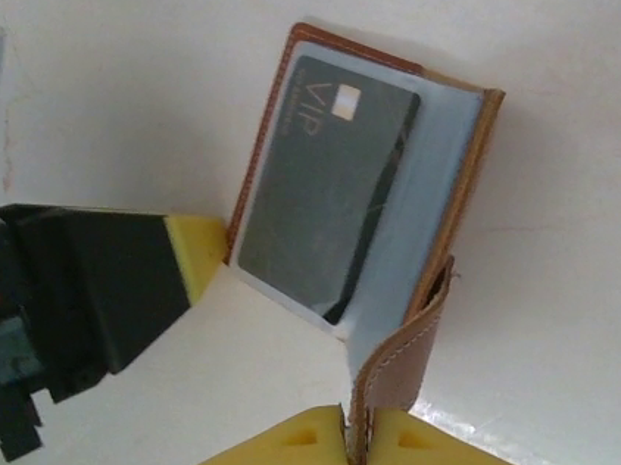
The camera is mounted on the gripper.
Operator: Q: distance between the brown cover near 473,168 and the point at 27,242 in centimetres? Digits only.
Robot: 14.2
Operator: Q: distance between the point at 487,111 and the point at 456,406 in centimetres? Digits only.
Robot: 10.5
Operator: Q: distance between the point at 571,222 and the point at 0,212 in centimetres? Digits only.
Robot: 19.1
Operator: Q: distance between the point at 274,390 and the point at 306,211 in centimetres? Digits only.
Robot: 8.3
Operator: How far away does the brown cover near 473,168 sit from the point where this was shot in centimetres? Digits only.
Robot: 18.4
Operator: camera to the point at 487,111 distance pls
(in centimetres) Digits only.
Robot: 18.0
